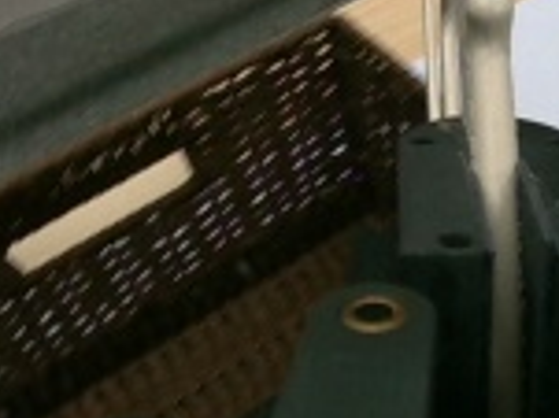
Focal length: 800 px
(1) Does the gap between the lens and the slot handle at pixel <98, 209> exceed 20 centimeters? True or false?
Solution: True.
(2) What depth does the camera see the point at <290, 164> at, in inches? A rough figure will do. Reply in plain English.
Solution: The estimated depth of the point at <290, 164> from the camera is 16 inches.
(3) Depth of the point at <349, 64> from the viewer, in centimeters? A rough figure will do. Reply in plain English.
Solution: From the lens, the point at <349, 64> is about 36 centimeters away.
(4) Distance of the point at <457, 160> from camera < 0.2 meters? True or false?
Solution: True.
